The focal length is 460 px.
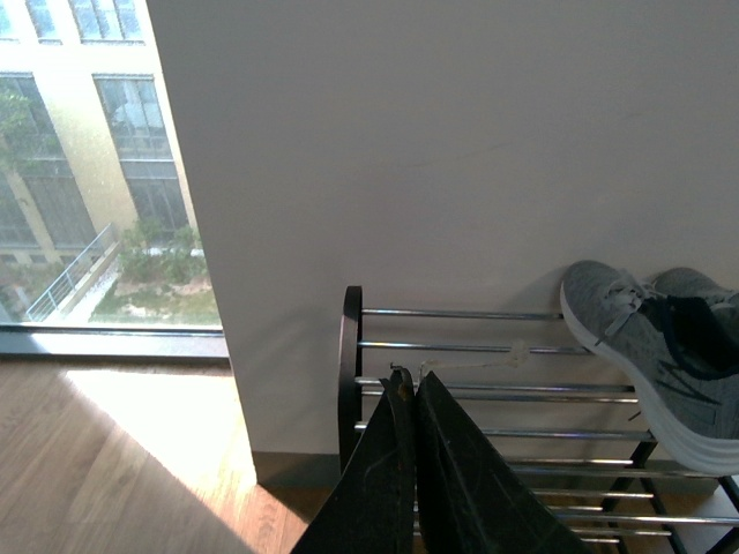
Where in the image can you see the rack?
(462, 394)

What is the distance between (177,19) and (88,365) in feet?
3.387

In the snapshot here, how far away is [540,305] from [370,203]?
0.247 meters

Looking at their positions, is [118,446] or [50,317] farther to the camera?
[50,317]

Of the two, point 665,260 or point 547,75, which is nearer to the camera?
point 547,75

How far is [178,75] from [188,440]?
31.24 inches

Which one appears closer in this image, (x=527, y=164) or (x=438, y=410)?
(x=438, y=410)

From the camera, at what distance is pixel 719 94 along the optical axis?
424 mm

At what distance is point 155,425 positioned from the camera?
3.330 ft

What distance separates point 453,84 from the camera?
1.415ft

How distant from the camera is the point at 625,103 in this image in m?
0.433

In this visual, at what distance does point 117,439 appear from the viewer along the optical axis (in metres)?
0.983

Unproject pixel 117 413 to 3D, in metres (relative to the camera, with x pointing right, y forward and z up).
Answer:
(-0.573, 1.041, -0.297)

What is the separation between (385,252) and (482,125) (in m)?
0.174

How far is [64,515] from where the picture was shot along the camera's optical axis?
0.847 m

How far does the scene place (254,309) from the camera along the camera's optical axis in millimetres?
602

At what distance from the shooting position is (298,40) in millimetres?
414

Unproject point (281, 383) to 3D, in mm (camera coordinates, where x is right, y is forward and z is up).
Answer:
(-130, 683, -149)
